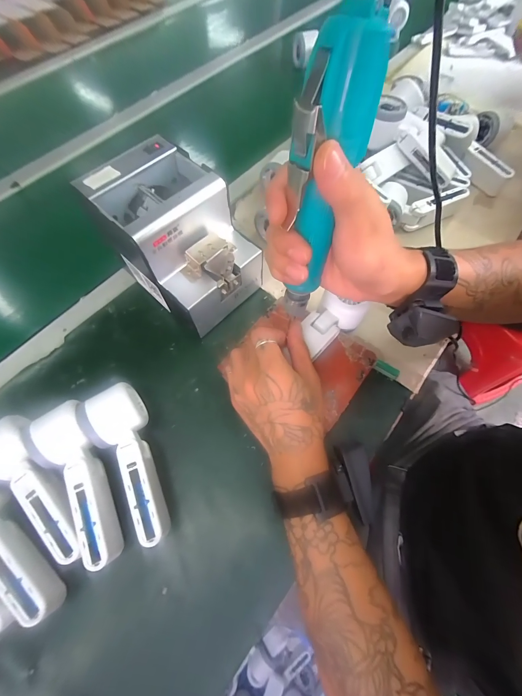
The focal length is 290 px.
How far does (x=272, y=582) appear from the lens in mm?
295

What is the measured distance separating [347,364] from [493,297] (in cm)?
15.7

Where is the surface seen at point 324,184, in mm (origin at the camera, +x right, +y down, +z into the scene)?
(37, -94, 166)

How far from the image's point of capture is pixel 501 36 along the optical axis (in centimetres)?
69.2

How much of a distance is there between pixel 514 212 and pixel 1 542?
82.4 centimetres

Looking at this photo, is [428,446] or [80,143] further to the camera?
[80,143]

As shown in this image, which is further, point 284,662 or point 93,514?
point 284,662

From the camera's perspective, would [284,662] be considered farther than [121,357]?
Yes

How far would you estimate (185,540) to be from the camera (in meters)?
0.31

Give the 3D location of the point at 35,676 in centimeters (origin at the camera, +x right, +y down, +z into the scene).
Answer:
(-20.5, 29.8, 26.1)

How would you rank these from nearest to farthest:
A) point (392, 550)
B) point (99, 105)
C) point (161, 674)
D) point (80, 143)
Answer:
1. point (161, 674)
2. point (392, 550)
3. point (80, 143)
4. point (99, 105)

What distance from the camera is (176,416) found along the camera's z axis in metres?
0.36

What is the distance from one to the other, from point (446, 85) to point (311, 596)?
3.146 ft

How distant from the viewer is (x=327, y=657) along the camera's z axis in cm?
22.1

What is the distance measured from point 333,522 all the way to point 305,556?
0.04 meters

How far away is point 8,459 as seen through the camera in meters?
0.29

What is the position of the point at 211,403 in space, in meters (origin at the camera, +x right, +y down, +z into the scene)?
(-0.062, 0.070, 0.361)

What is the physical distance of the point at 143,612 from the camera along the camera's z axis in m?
0.31

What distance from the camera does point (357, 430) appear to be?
0.34 meters

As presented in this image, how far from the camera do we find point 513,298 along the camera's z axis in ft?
0.96

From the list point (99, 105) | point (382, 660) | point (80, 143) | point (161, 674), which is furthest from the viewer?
point (99, 105)

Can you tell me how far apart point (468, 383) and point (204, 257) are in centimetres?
85.0

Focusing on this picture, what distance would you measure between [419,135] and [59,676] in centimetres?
76.6
